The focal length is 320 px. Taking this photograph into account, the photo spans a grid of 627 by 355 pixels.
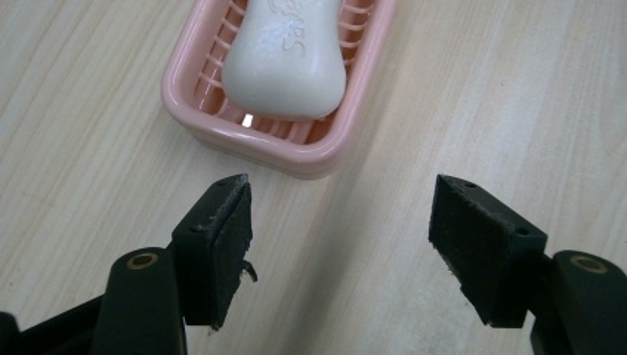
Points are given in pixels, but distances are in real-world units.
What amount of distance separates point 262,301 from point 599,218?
16.9 centimetres

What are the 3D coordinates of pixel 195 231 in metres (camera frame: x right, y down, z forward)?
(-0.025, 0.011, 0.069)

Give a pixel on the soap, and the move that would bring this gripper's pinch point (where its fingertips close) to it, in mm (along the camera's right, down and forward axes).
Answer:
(289,62), offset (-19, -51, 7)

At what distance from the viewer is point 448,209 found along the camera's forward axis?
9.1 centimetres

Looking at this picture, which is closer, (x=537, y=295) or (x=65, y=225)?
(x=537, y=295)

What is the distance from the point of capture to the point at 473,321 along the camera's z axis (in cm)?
15.0

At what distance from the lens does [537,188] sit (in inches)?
6.25

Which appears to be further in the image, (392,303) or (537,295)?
(392,303)

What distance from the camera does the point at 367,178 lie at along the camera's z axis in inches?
6.34

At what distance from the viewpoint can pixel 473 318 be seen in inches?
5.90

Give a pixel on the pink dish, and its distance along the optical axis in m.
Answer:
[222,129], 0.134 m

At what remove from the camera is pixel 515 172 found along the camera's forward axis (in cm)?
16.0

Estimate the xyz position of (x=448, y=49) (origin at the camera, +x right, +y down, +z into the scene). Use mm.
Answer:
(73, -69, 171)

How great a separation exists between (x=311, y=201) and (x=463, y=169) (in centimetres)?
7.8

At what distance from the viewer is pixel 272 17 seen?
0.123 meters

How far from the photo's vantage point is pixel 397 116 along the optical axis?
0.166 m

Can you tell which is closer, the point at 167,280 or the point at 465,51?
the point at 167,280

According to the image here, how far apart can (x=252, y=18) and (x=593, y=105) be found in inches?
6.91
